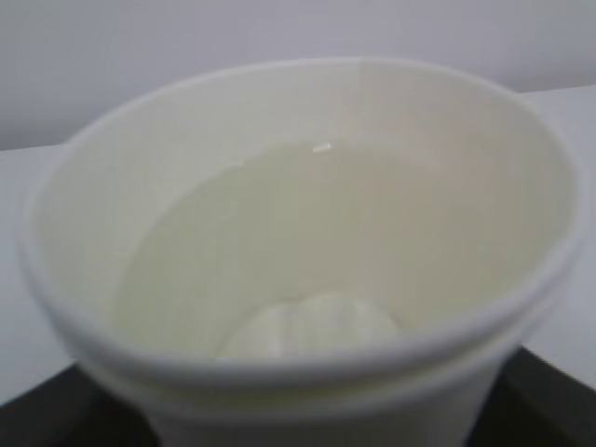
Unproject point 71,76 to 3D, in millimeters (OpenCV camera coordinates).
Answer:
(-135, -78, 275)

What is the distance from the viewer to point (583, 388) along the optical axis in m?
0.076

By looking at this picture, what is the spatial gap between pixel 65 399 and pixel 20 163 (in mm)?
222

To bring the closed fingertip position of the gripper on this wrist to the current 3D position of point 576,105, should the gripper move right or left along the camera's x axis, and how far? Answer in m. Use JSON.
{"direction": "right", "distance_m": 0.161}

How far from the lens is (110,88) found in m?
0.282

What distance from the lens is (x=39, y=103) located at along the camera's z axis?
0.927ft

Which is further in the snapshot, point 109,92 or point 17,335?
point 109,92

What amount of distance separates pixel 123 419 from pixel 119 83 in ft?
0.789

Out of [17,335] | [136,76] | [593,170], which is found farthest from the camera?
[136,76]

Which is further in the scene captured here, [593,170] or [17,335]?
[593,170]

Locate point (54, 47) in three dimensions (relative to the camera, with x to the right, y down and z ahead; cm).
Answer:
(-13.8, -9.2, 26.2)

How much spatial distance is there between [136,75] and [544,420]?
27.3 cm

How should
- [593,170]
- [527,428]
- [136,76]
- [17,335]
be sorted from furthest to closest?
[136,76], [593,170], [17,335], [527,428]

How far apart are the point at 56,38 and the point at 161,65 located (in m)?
0.057

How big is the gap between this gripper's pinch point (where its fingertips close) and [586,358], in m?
0.079

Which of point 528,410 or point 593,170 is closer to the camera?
point 528,410

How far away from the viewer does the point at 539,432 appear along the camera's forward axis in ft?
0.221

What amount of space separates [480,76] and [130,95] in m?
0.229

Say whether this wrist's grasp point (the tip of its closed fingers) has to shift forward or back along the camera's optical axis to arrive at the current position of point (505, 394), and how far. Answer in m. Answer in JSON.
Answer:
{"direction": "back", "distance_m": 0.042}

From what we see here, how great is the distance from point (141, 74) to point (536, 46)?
0.827 feet

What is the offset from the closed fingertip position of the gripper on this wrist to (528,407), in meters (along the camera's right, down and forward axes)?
(0.033, -0.001, -0.049)

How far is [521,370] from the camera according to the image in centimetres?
8.1

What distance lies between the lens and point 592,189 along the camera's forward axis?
195 millimetres

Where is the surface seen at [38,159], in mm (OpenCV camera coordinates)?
(-144, -27, 257)

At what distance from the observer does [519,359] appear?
85mm

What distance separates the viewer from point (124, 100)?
288 millimetres

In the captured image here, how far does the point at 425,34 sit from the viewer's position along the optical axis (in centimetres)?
28.6
